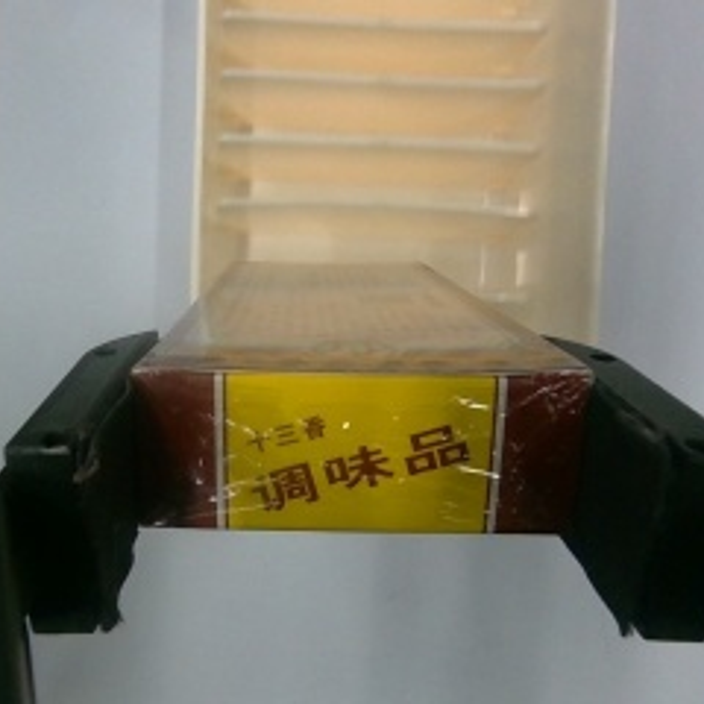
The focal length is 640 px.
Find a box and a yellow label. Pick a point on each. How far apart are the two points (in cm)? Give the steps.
Box: pixel (356, 406), depth ≈ 8.0 cm
Yellow label: pixel (356, 450), depth ≈ 8.1 cm
Offset across the image ≈ 0.6 cm
Depth offset = 8.1 - 8.0 = 0.1 cm
Total distance = √(offset across the image² + depth offset²) = √(0.6² + 0.1²) = 0.6 cm
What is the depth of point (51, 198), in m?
0.308
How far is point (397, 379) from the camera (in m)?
0.079
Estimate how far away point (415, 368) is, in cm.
8.2
